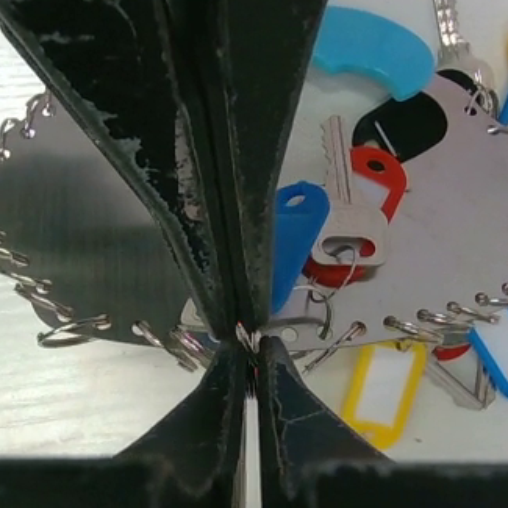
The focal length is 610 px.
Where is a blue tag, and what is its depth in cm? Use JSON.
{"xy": [297, 238], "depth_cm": 15.8}
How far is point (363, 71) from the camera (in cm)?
20.1
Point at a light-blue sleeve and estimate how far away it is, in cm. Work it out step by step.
Location: (380, 50)
Endpoints: (367, 77), (388, 19)
Apparent size = sqrt((388 - 367)^2 + (77 - 19)^2) = 62 px
Physical size: about 2.1 cm
Depth = focal length * physical size / apparent size = 610 * 2.1 / 62 = 20.7 cm
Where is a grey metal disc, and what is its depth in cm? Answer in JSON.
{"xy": [466, 222], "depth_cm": 17.7}
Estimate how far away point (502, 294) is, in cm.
17.1
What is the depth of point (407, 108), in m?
0.194
